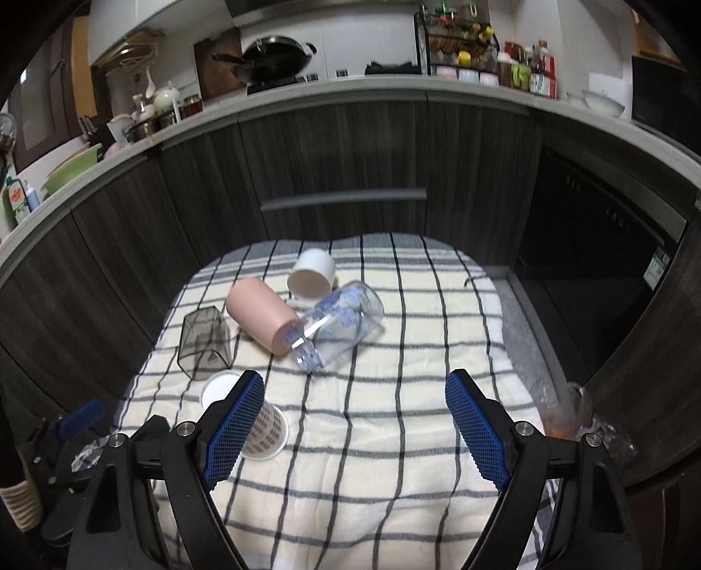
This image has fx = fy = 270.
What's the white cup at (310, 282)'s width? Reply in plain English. The breadth of the white cup at (310, 282) is about 6.4 cm.
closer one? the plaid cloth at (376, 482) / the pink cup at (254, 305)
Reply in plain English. In the depth comparison of the plaid cloth at (376, 482) and the pink cup at (254, 305), the closer one is the plaid cloth.
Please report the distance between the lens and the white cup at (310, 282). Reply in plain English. From the look of it, the white cup at (310, 282) is 39.5 cm from the camera.
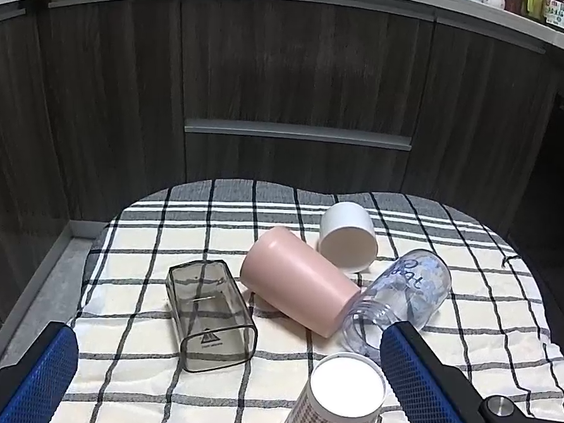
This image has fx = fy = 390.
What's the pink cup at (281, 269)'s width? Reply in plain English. The breadth of the pink cup at (281, 269) is about 6.6 cm.
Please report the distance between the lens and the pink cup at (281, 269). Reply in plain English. From the look of it, the pink cup at (281, 269) is 36.3 cm from the camera.
